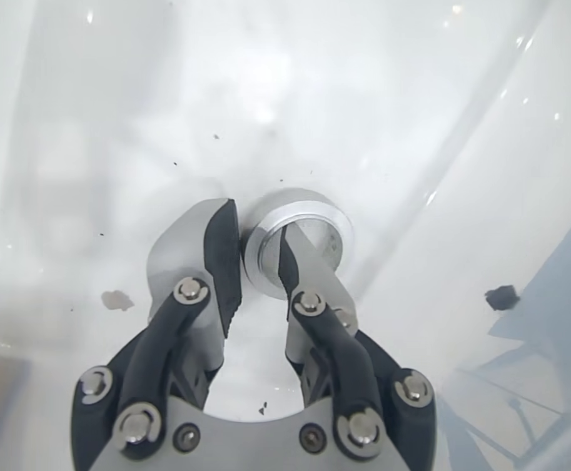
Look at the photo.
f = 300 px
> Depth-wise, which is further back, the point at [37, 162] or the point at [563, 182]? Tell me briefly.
The point at [563, 182] is further.
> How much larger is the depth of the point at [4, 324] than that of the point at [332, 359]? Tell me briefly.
41 mm farther.
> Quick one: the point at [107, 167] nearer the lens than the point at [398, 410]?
No
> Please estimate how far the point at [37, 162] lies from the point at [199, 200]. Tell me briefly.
I'd say 63 mm.
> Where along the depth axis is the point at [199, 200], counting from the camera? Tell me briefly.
Maybe 125 mm.
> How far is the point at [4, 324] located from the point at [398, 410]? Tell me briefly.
Best guess: 162 mm.
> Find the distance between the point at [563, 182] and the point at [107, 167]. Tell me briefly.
It's about 239 mm.
